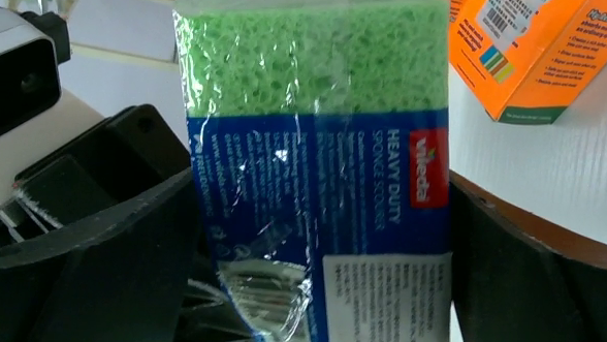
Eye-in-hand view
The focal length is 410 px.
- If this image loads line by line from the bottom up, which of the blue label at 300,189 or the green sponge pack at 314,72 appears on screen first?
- the blue label
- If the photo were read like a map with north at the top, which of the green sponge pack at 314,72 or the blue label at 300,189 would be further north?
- the green sponge pack
